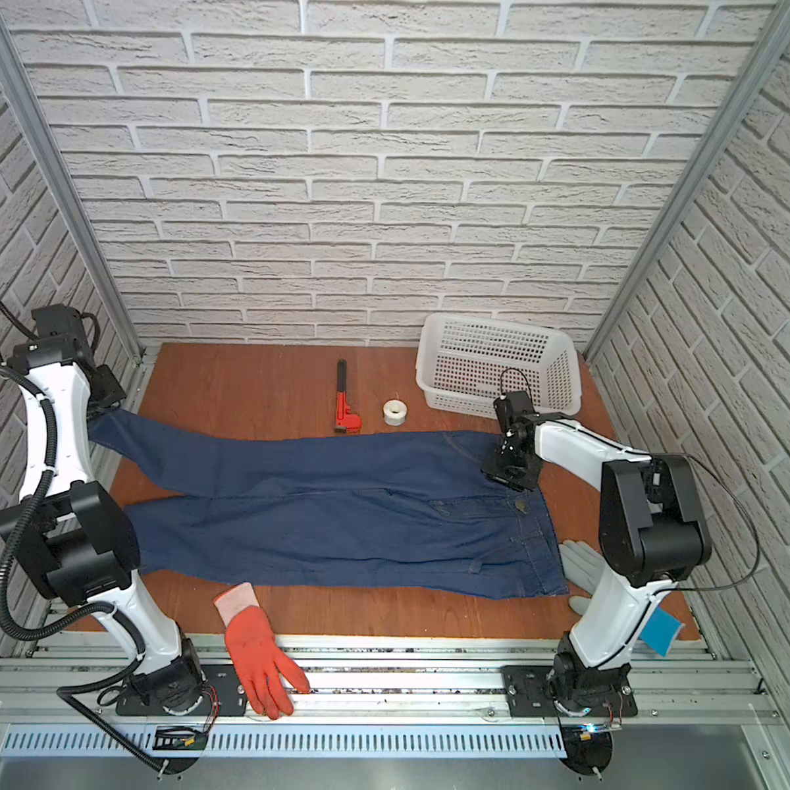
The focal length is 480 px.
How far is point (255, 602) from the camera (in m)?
0.839
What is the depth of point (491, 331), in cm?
118.8
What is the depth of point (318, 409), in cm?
112.7
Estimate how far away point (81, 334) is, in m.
0.683
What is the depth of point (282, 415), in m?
1.118
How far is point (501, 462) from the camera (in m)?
0.882
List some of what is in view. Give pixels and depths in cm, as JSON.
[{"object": "white tape roll", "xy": [395, 413], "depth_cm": 110.0}]
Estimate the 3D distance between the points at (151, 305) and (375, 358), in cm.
57.4
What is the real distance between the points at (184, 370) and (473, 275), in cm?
74.8
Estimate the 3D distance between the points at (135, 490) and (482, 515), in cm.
69.5
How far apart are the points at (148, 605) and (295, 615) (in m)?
0.313
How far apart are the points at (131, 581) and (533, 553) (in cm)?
70.3
